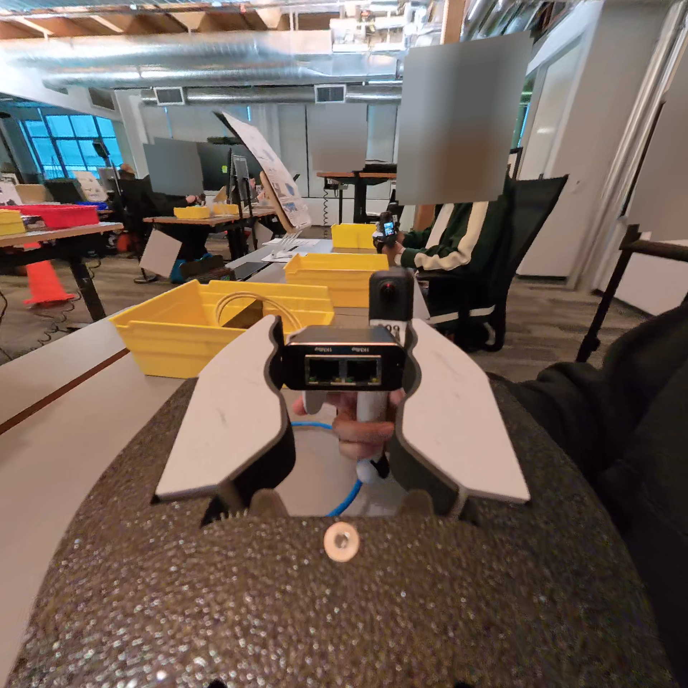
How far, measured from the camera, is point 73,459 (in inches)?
12.70

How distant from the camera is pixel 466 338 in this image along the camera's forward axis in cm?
112.8

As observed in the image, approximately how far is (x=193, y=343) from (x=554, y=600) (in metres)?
0.45

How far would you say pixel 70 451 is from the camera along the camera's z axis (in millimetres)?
333

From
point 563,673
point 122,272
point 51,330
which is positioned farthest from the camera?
point 122,272

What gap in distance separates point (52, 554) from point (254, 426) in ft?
1.03

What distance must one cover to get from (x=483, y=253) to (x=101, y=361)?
1.04 metres

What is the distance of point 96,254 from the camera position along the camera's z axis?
14.788 ft

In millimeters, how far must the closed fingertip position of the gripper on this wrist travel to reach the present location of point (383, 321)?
162

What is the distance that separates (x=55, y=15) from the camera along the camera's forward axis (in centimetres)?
368.6

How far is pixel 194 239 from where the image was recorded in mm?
3196

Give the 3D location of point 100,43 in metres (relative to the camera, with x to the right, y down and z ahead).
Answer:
(-3.749, -4.621, 4.444)

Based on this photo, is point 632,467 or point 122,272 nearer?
point 632,467

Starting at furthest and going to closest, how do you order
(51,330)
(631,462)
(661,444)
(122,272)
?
(122,272), (51,330), (631,462), (661,444)

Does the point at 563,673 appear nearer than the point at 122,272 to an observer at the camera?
Yes

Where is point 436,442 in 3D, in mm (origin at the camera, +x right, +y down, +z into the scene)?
(23, 24, 70)

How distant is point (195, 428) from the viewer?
73mm

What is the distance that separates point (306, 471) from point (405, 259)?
0.96m

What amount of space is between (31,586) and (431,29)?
5438 millimetres

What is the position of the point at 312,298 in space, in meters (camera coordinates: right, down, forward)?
(-0.062, -0.090, 0.570)

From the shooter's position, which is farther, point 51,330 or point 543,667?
point 51,330

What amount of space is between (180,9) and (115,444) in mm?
5793

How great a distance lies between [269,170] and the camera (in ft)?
3.65

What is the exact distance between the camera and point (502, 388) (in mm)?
86

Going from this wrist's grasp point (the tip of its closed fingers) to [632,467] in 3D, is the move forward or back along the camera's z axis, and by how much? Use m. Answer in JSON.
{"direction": "forward", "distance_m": 0.106}

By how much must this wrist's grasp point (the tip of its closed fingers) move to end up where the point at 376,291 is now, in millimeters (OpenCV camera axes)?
(33, -42, 150)

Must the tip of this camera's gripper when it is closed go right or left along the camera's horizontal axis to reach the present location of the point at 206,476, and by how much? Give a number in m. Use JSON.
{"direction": "left", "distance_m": 0.030}
